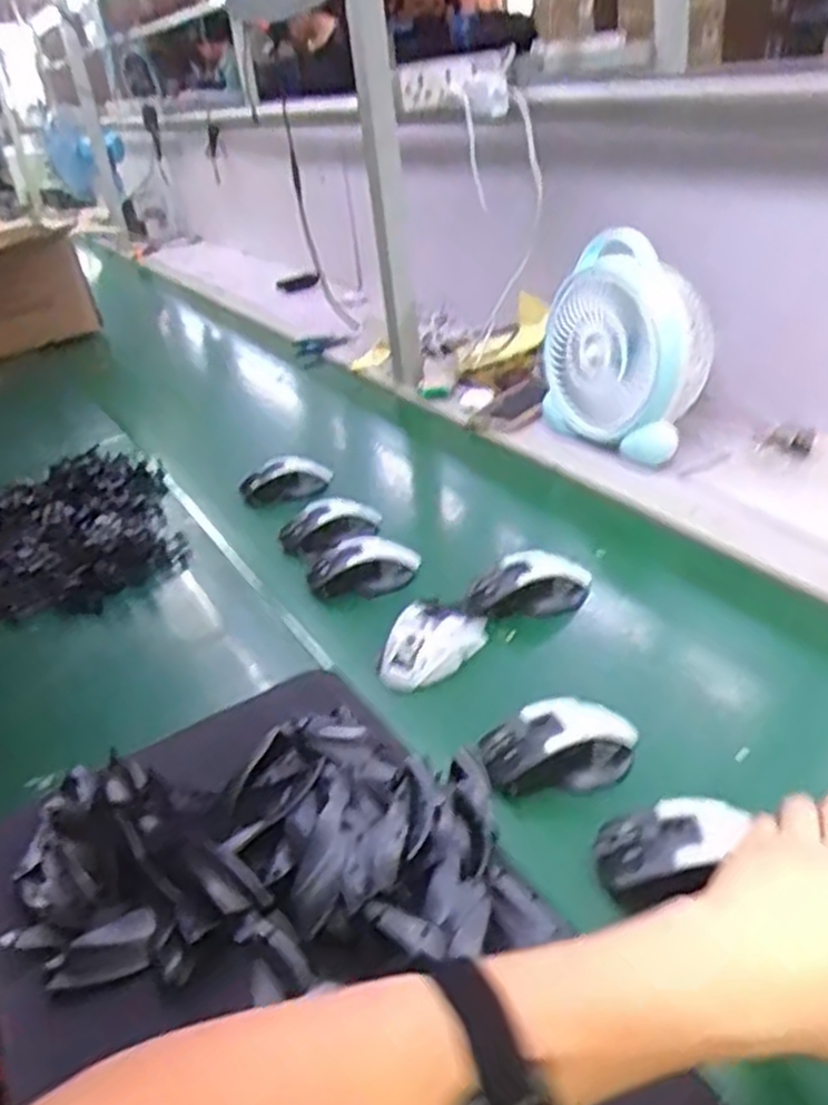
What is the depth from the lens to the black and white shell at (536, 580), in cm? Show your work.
Edges: (470, 589), (591, 585)
Actual span parallel to the image plane ≈ 11.6 cm
Apparent span = √((591 − 470)² + (589 − 585)²) = 121 px
Focal length ≈ 870 px
Distance = focal length × actual span / apparent span = 870 × 11.6 / 121 = 83.4 cm
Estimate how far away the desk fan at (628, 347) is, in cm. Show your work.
Edges: (644, 235), (557, 431)
Actual span parallel to the image plane ≈ 26.6 cm
Apparent span = √((644 − 557)² + (431 − 235)²) = 214 px
Distance = focal length × actual span / apparent span = 870 × 26.6 / 214 = 108.1 cm
